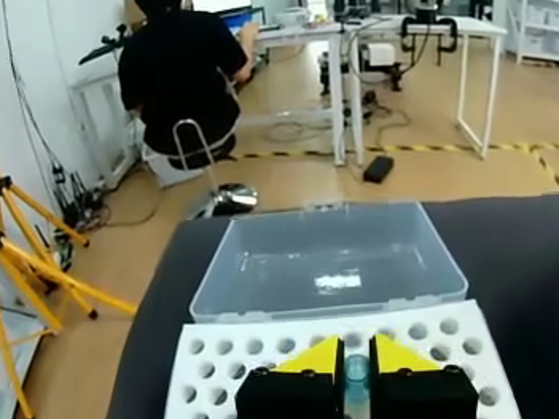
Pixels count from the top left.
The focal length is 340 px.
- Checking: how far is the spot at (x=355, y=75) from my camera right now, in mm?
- ~1470 mm
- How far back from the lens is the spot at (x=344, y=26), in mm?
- ~1320 mm
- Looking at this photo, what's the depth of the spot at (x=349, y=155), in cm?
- ~186.1 cm
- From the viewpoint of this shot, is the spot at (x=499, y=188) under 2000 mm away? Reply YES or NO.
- YES
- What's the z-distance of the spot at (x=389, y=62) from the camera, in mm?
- ~2561 mm
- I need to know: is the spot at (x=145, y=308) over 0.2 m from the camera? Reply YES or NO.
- YES
